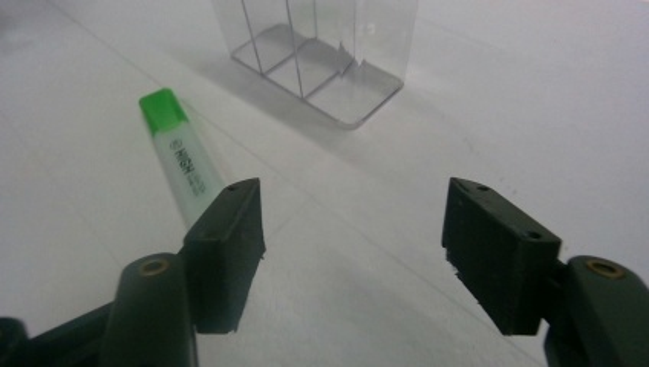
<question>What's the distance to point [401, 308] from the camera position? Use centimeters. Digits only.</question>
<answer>14.7</answer>
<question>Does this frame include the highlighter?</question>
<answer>Yes.</answer>
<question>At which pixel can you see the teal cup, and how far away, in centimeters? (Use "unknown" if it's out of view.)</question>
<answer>unknown</answer>
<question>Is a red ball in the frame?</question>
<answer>No.</answer>
